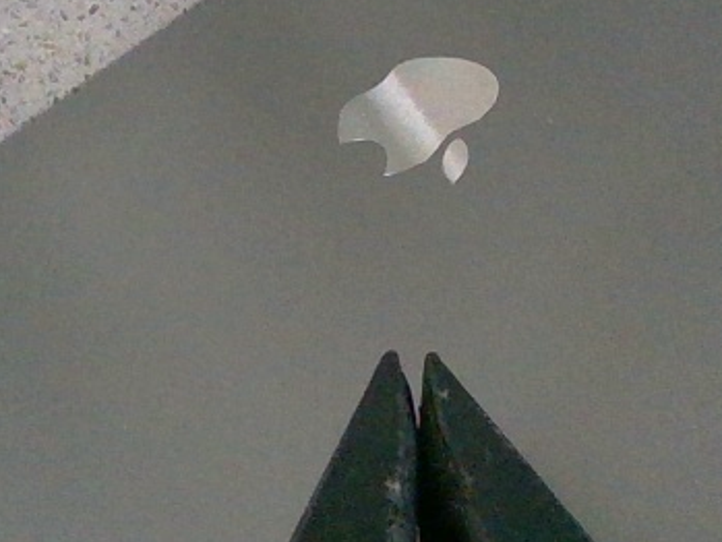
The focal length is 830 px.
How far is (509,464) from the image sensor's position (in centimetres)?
8.0

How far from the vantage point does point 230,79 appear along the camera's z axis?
232mm

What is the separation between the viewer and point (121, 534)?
199 millimetres

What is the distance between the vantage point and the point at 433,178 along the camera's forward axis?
0.216 meters

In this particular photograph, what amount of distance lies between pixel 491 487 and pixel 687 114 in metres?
0.159

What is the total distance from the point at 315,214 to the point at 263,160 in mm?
22

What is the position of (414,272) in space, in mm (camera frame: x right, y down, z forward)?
(13, 0, 208)

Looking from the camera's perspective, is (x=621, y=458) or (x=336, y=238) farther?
(x=336, y=238)

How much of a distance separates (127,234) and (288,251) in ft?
0.148

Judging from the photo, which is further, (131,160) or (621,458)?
(131,160)

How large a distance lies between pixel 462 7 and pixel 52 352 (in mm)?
147

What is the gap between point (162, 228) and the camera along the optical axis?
0.221 meters

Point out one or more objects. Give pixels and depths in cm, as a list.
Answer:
- shiny logo (416, 112): 22.3 cm

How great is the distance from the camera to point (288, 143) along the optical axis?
0.224 meters

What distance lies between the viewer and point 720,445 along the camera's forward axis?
173mm

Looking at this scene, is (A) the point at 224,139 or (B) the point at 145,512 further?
(A) the point at 224,139

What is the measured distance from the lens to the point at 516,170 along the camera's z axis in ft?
0.697

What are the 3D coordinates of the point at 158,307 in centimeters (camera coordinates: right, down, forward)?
(-5.3, 0.9, 21.4)
